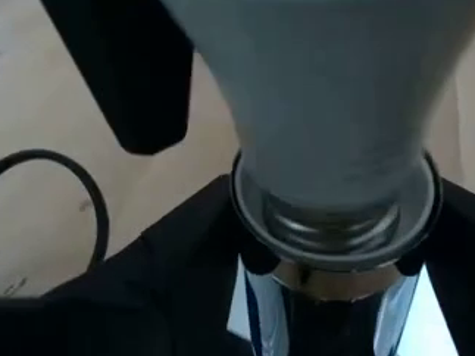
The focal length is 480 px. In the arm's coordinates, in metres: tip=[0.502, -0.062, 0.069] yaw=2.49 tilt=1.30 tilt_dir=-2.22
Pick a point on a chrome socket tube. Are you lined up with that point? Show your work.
Chrome socket tube: pixel (336, 312)
Spot straight below the gripper: (318, 342)
Error right in the picture ≈ 0.000 m
Error up in the picture ≈ -0.029 m (as if seen from straight overhead; perspective puts the point's pixel above the landing spot)
Picture right, in the arm's axes = (cos(yaw), sin(yaw)) = (cos(2.49), sin(2.49)) = (-0.795, 0.606)
Picture up, in the arm's axes = (-sin(yaw), cos(yaw)) = (-0.606, -0.795)
Move = error right * picture right + error up * picture up = 0.000 * (-0.795, 0.606) + (-0.029) * (-0.606, -0.795) = (0.018, 0.023) m
Target = tip + move = (0.502, -0.062) + (0.018, 0.023) = (0.520, -0.039) m
Length of the move = sqrt(0.018^2 + 0.023^2) = 0.029 m
Lined up (within 0.02 m)? 0.029 >= 0.02, so no
